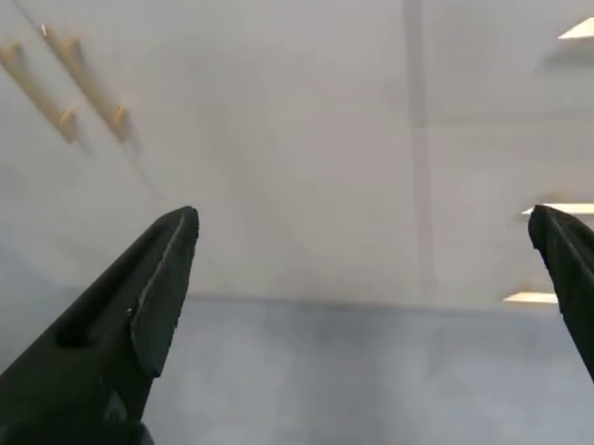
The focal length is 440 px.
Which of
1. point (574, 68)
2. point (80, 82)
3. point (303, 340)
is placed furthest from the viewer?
point (303, 340)

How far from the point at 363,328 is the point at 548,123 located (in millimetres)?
623

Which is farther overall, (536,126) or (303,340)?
(303,340)

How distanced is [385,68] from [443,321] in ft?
2.108

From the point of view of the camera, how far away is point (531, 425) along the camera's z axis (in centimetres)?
76.5

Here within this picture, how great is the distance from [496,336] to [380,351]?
0.244 meters

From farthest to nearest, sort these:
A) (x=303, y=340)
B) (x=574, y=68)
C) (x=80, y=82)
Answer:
(x=303, y=340) > (x=80, y=82) > (x=574, y=68)

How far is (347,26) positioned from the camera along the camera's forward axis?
0.435 meters

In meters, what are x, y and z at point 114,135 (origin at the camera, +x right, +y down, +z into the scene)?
(-0.253, -0.121, 0.630)

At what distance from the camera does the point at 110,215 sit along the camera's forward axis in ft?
2.588

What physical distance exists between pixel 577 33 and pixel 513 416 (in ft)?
2.240

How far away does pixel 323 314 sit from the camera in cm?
101.7

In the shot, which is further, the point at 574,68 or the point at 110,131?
the point at 110,131

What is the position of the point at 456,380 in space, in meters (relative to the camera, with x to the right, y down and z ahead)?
(0.316, 0.315, 0.843)

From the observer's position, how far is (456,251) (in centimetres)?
66.6

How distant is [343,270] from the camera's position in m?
0.775

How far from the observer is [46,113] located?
60.6 centimetres

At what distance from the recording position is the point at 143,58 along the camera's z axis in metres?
0.518

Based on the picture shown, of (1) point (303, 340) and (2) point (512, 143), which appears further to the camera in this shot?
(1) point (303, 340)

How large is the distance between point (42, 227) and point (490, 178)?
0.799 metres

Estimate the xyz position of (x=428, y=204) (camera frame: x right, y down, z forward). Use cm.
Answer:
(18.4, -2.6, 60.3)

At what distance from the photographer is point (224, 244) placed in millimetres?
790

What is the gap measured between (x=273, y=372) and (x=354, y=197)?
0.505 metres
